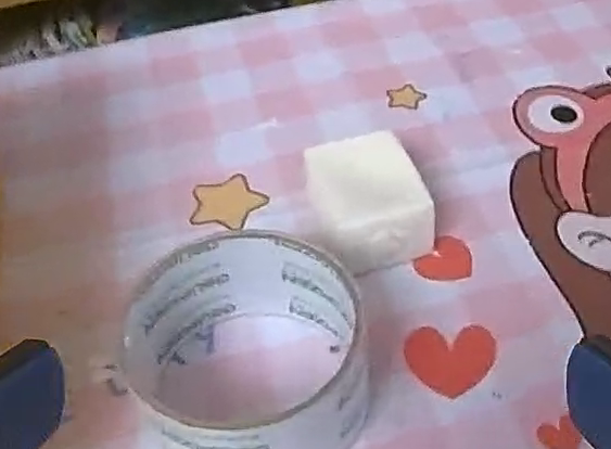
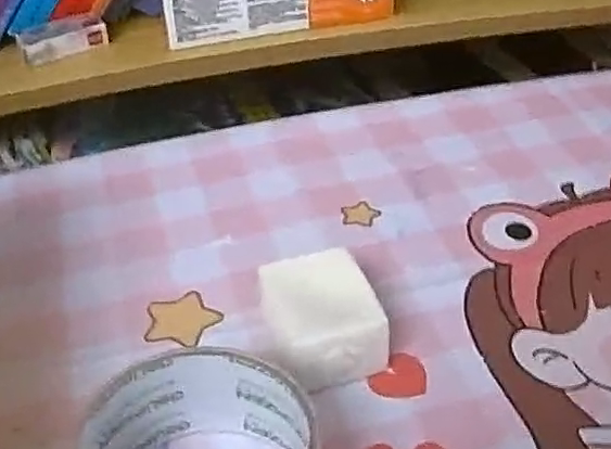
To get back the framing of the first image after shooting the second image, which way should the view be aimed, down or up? down
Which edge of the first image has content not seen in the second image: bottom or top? bottom
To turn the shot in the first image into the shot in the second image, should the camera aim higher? yes
